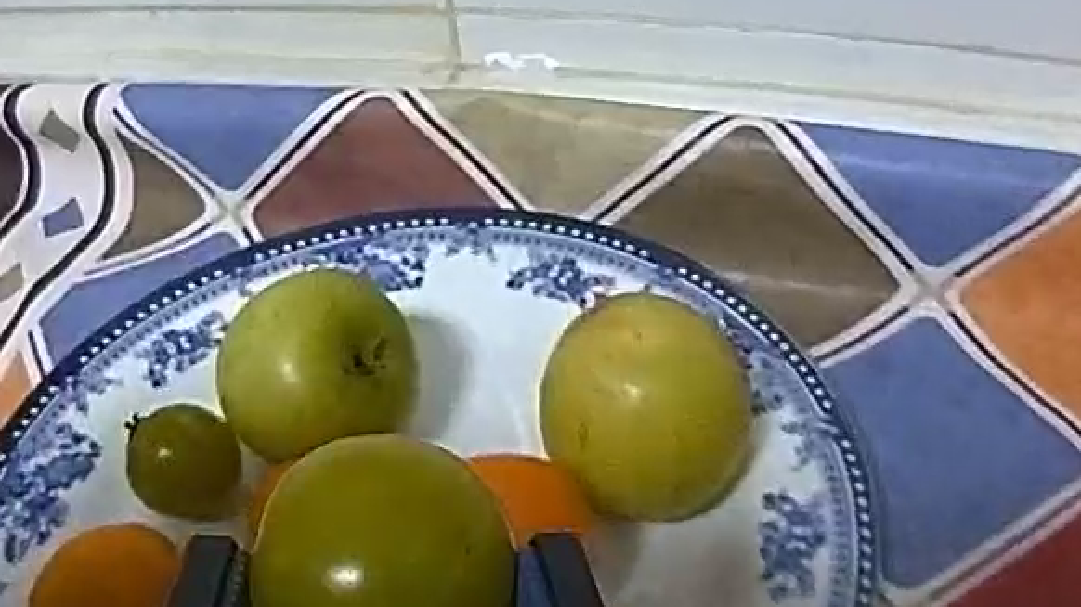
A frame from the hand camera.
**Question:** If a scanner read the photo column by column starting from the right, which would it reach first: the green fruit at (x=379, y=567) or the small dark-green fruit at (x=182, y=455)?
**Answer:** the green fruit

**Question:** Looking through the camera, which side of the green fruit at (x=379, y=567) does the small dark-green fruit at (x=182, y=455) not sit on, right or left?
**Answer:** right

